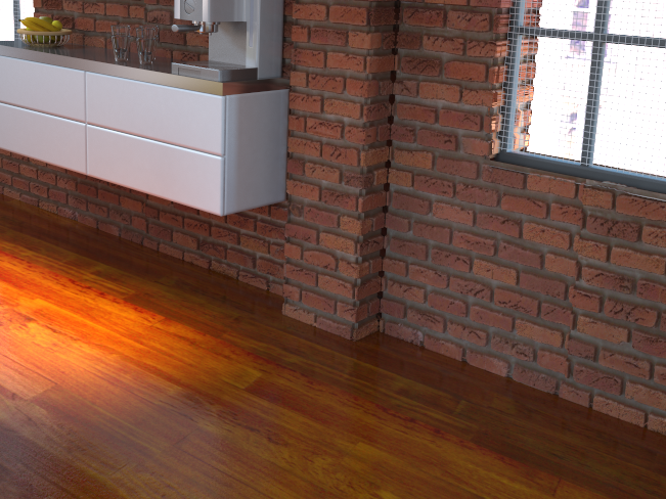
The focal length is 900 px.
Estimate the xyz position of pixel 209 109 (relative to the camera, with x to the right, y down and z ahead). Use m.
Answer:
(-0.43, -0.49, 3.13)

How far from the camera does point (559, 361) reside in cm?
281

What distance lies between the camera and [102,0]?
13.0 feet

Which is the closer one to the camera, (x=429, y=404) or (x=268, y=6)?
(x=429, y=404)

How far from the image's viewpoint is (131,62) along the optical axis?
350 centimetres

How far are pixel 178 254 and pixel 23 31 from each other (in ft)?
3.91

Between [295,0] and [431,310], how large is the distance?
1.17m

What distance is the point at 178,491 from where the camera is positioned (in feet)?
7.47

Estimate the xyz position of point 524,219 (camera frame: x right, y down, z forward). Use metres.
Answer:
(0.60, -0.09, 2.80)

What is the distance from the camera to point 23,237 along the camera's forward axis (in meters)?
4.14

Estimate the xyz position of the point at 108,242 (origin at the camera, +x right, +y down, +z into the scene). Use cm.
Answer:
(-102, -3, 413)

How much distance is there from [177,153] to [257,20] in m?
0.57

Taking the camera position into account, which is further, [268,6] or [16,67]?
[16,67]

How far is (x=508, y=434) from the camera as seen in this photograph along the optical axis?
2611 mm

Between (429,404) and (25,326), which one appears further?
(25,326)

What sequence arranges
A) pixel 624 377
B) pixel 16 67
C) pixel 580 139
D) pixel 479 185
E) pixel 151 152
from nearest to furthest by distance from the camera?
1. pixel 624 377
2. pixel 479 185
3. pixel 151 152
4. pixel 16 67
5. pixel 580 139

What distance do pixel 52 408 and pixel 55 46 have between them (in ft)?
6.41

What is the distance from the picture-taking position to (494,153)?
2854 mm

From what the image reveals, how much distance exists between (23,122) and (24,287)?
2.71 ft

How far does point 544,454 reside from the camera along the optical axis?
2.51 metres

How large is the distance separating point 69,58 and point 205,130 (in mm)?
844

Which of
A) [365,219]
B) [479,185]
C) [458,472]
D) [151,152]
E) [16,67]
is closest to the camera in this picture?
[458,472]

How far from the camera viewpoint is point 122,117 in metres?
3.47
